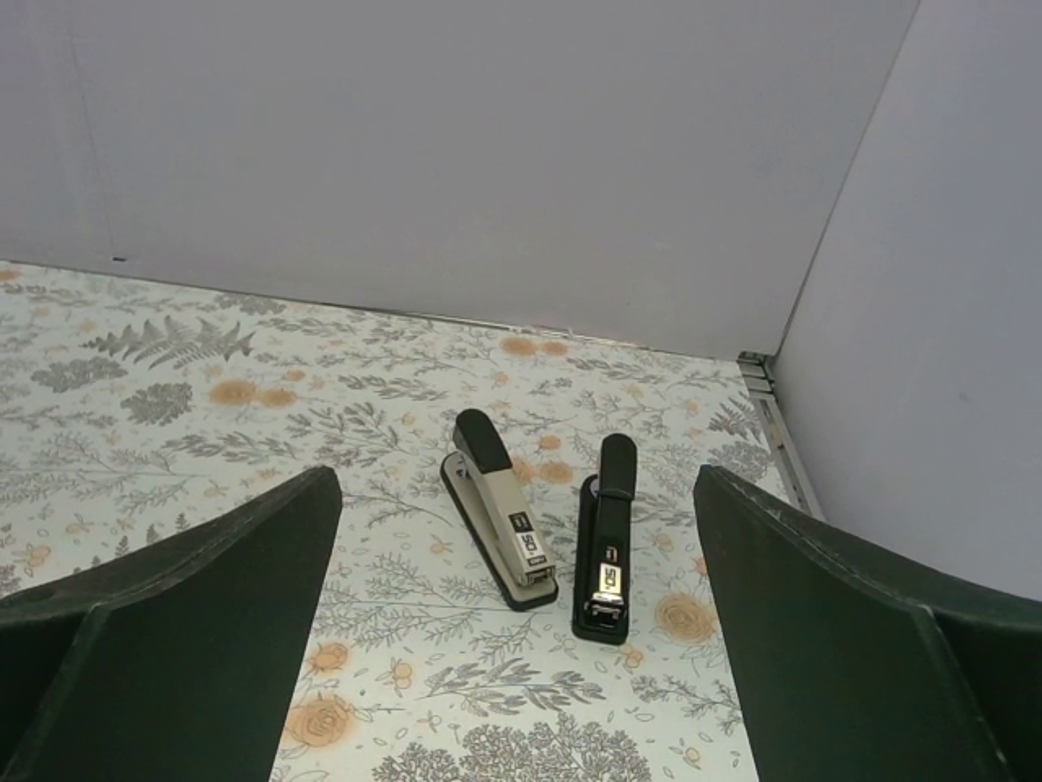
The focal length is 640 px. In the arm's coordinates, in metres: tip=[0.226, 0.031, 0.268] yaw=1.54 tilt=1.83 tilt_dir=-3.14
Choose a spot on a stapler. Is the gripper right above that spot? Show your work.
Stapler: at (479, 479)
Spot straight below the gripper: below the picture
Gap right in the picture ≈ -0.007 m
Gap up in the picture ≈ 0.235 m
Picture right, in the arm's axes = (cos(yaw), sin(yaw)) = (cos(1.54), sin(1.54)) = (0.031, 1.000)
Picture up, in the arm's axes = (-sin(yaw), cos(yaw)) = (-1.000, 0.031)
Move = gap right × picture right + gap up × picture up = -0.007 × (0.031, 1.000) + 0.235 × (-1.000, 0.031) = (-0.235, 0.000) m
New position = tip + move = (0.226, 0.031) + (-0.235, 0.000) = (-0.009, 0.031) m
Length of the move = √((-0.235)² + 0.000²) = 0.235 m
Lined up (within 0.02 m)? 0.235 ≥ 0.02, so no
